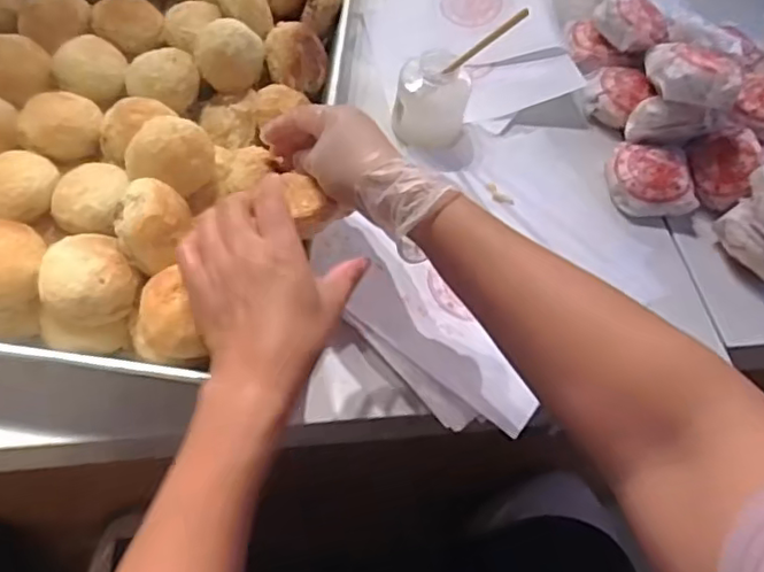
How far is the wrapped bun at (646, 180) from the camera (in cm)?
60.9
